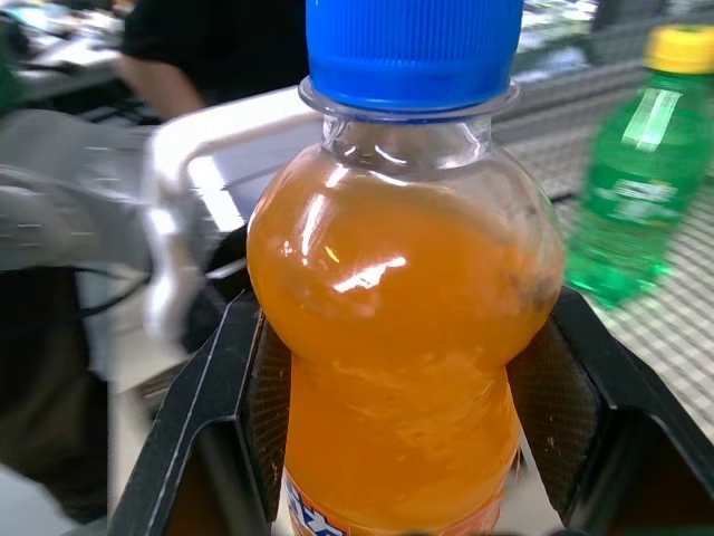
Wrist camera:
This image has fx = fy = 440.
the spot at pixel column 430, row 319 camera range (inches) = 2.4
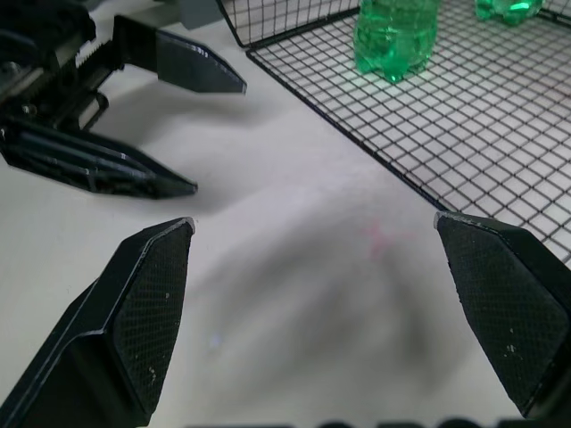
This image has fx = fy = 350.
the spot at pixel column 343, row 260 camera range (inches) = 6.8
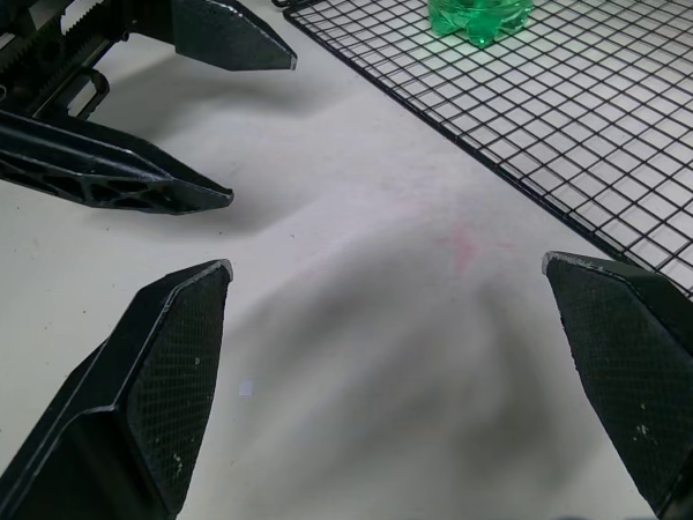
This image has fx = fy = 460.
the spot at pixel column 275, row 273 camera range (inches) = 6.7
